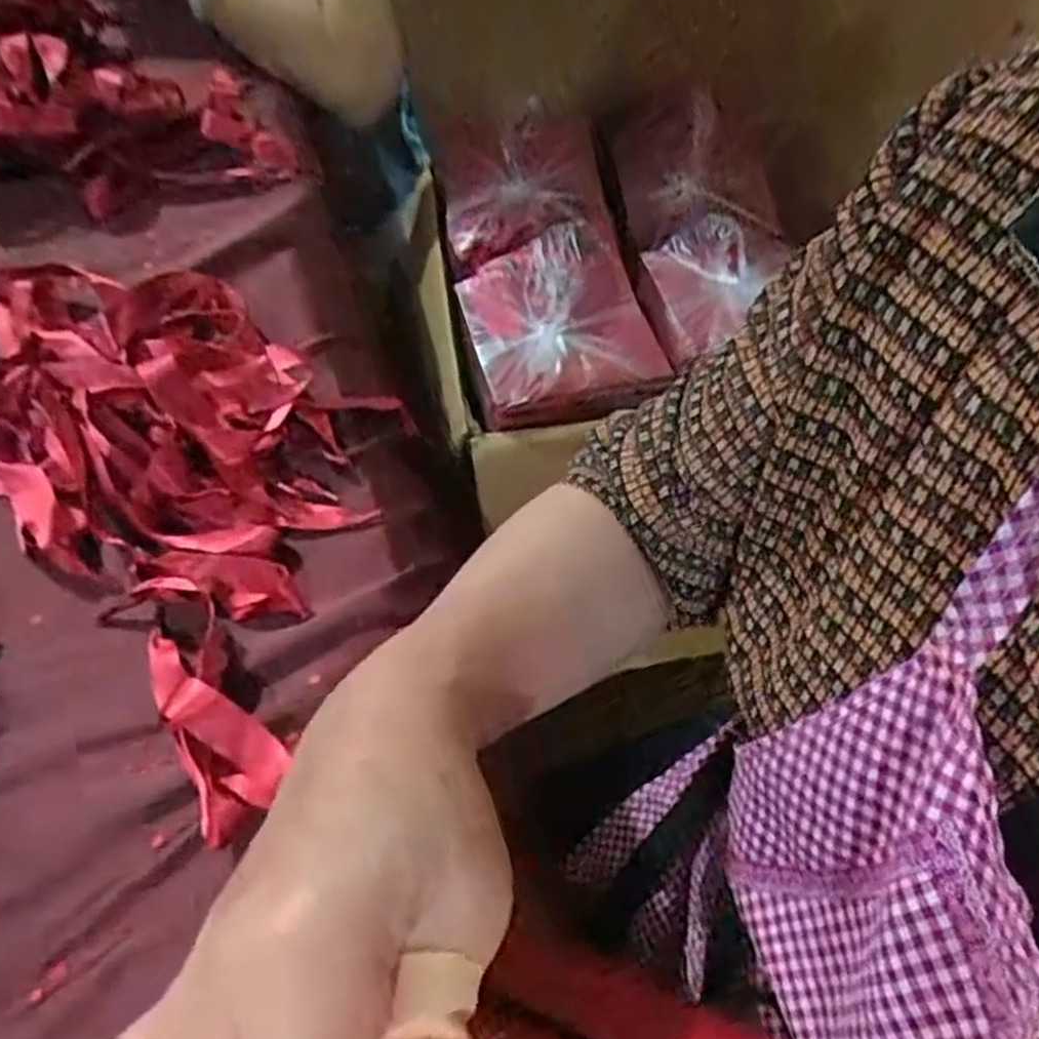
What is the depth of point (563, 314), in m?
0.608
